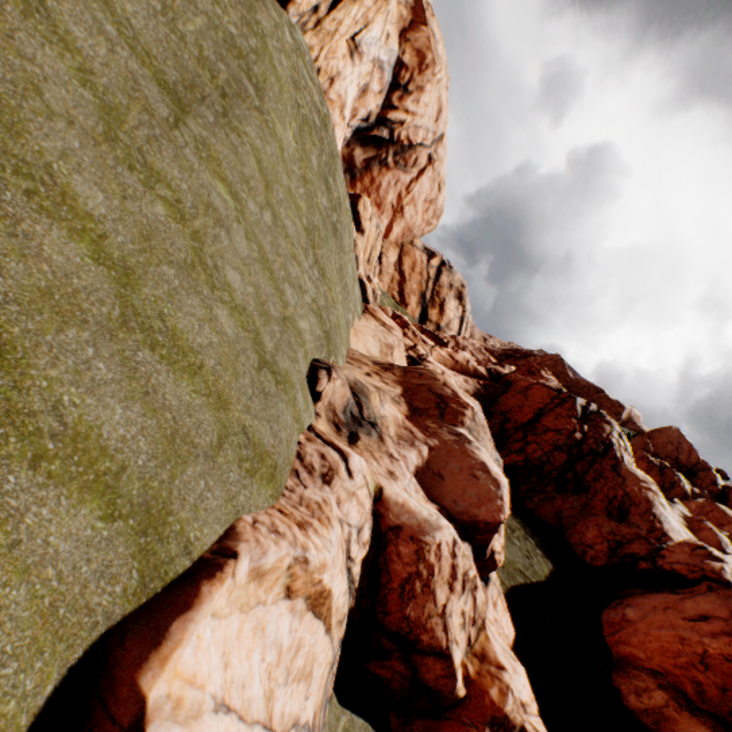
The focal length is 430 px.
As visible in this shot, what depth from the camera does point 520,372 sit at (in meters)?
45.4

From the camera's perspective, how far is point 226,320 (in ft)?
35.7

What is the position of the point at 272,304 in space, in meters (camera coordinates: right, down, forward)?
(-2.98, -1.94, 13.69)

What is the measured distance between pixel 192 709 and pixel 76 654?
1.61m

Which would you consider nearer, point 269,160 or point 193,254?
point 193,254

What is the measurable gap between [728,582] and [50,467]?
33.0 meters

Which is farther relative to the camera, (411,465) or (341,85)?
(341,85)

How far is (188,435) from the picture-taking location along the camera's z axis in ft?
26.8

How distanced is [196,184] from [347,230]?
1724 centimetres

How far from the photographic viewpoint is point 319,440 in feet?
44.3

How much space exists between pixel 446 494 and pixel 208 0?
20.3 meters

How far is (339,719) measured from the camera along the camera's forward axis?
38.1 feet

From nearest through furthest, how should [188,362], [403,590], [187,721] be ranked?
1. [187,721]
2. [188,362]
3. [403,590]

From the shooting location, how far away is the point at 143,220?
30.5 ft

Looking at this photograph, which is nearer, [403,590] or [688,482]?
[403,590]

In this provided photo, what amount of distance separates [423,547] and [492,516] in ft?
13.5

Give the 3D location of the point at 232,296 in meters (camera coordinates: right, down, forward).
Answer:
(-3.57, -1.86, 11.58)

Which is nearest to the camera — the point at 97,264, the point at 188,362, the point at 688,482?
the point at 97,264

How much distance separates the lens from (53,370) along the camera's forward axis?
6.16 metres

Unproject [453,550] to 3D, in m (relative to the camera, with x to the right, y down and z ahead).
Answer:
(2.82, 5.97, 13.96)

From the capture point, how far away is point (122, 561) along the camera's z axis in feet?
20.3

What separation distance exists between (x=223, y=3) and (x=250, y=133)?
222 inches

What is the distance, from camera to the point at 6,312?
586cm
